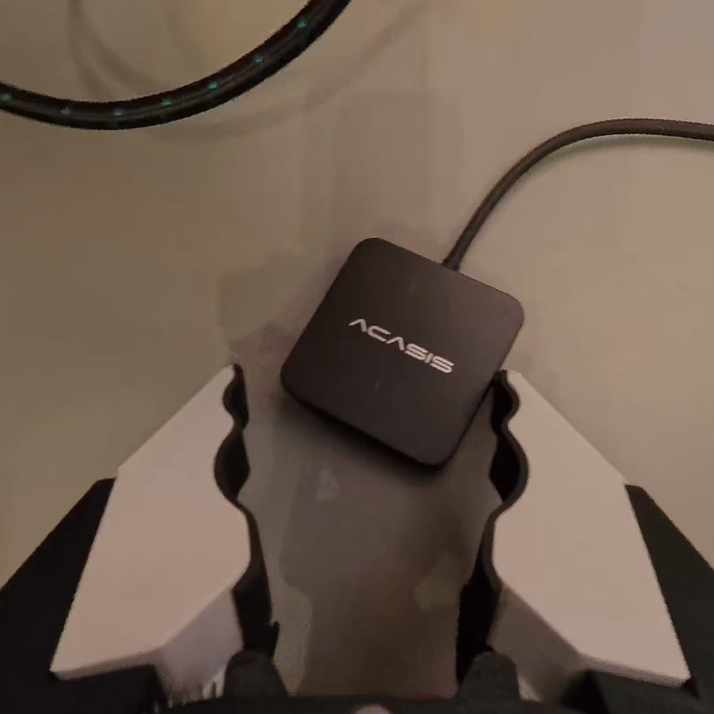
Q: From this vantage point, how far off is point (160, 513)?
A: 80 millimetres.
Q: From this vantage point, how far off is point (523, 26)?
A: 198 millimetres.
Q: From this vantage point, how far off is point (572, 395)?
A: 147 millimetres.
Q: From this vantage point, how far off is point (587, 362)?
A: 150 millimetres.
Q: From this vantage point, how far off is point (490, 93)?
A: 191 millimetres.
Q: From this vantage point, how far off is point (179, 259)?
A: 186 millimetres.
